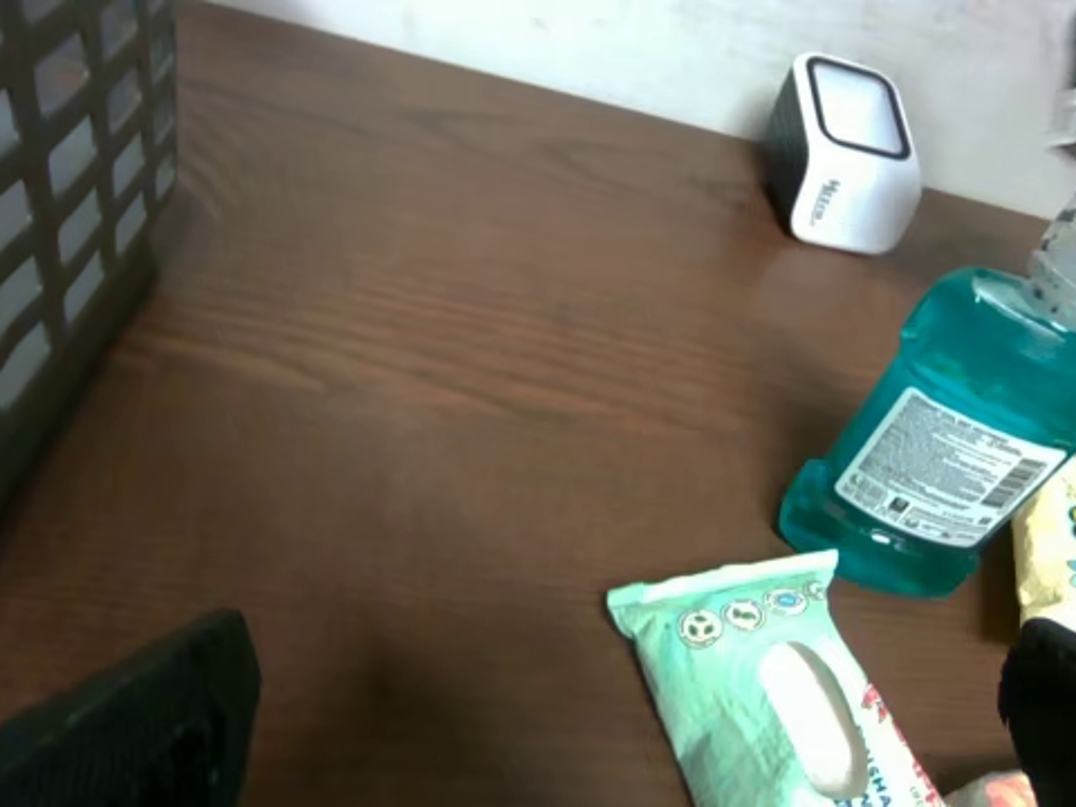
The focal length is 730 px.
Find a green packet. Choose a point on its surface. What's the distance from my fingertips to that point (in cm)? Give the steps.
Where the fingertips would meet: at (642, 661), depth ≈ 9.5 cm
Green packet: at (785, 738), depth ≈ 20.3 cm
Forward = object depth - fingertip depth = 20.3 - 9.5 = 10.8 cm
Right of the fingertips ≈ 3.9 cm
Down from the fingertips ≈ 6.0 cm
Distance = √(forward² + right² + down²) = √(10.8² + 3.9² + 6.0²) = 13.0 cm
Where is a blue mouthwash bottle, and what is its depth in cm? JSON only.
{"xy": [1014, 382], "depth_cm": 22.2}
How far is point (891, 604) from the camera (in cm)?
29.6
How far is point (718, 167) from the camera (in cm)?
53.9
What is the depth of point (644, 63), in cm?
54.2
